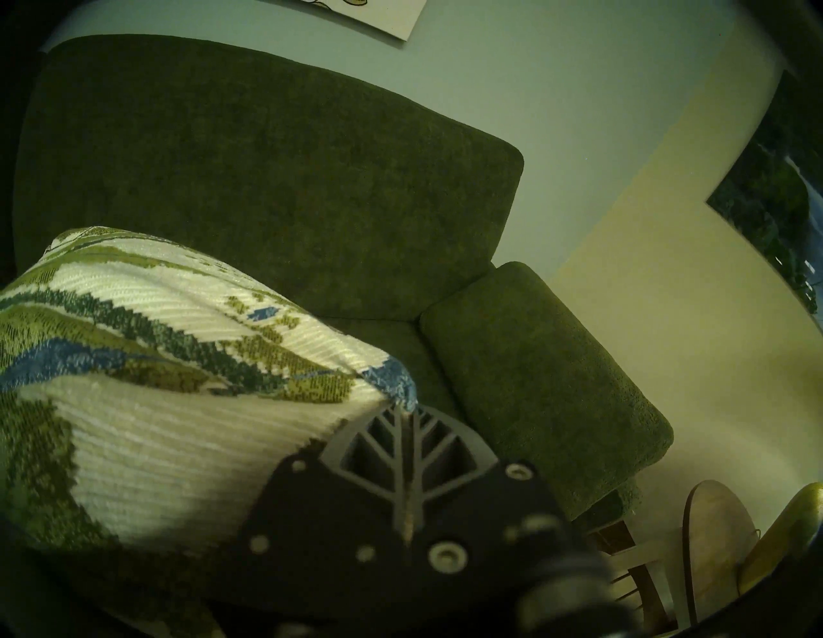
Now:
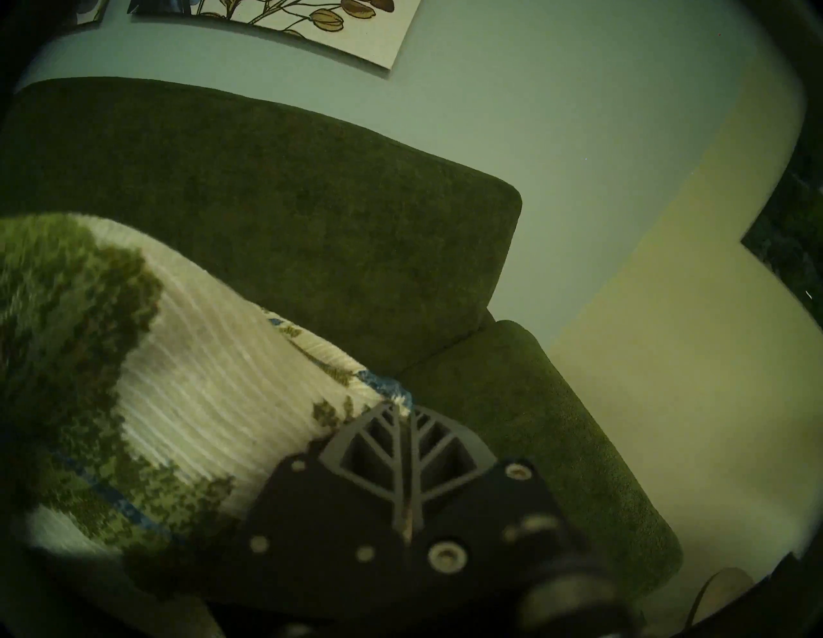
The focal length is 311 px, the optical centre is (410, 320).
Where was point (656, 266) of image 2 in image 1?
[630, 223]
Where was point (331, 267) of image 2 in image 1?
[376, 214]
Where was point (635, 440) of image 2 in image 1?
hidden
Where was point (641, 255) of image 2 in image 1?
[617, 214]
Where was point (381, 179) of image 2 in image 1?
[416, 138]
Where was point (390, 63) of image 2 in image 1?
[406, 36]
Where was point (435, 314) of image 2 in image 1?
[456, 256]
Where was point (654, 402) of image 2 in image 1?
[629, 344]
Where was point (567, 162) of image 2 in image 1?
[554, 128]
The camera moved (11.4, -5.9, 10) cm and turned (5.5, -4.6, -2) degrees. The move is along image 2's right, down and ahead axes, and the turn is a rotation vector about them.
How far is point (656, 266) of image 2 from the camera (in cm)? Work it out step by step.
In image 1: (630, 223)
Lens distortion: too large to triangulate
Depth ~ 115.8 cm
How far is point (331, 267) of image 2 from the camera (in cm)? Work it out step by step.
In image 1: (376, 214)
Lens distortion: small
With the camera's turn undone = (376, 214) rotated by (-5.5, 4.6, 2) degrees = (405, 246)
Shift in x = 405 - 331 = 74 px
Pixels from centre = 405 - 410 = -5 px
Depth = (focal length * move right - pixels from centre * move ahead) / shift = (311 * 11.4 - (-5) * 10) / 74 = (3545.4 - (-50)) / 74 = 3595.4 / 74 = 48.6 cm
